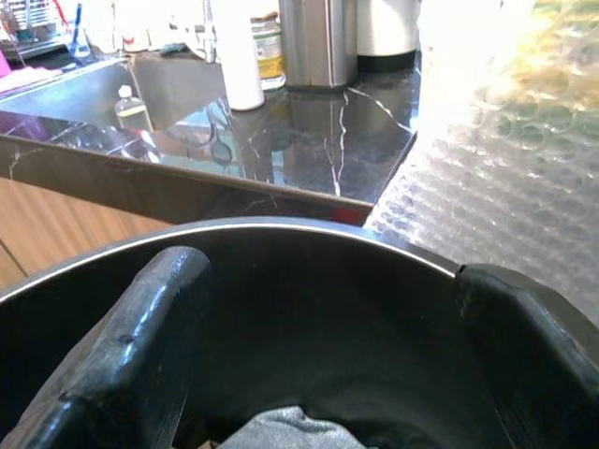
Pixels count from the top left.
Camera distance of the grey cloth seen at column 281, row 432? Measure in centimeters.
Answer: The camera is 23.4 cm from the grey cloth seen at column 281, row 432.
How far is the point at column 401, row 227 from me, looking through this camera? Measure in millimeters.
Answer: I'd estimate 207 mm.
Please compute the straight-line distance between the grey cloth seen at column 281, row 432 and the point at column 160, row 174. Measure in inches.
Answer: The distance is about 13.8 in.
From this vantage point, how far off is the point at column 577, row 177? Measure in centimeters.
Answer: The point at column 577, row 177 sits about 12.7 cm away.
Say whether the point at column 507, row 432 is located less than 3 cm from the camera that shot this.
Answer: no
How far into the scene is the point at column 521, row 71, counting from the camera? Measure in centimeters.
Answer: 12.2 cm.
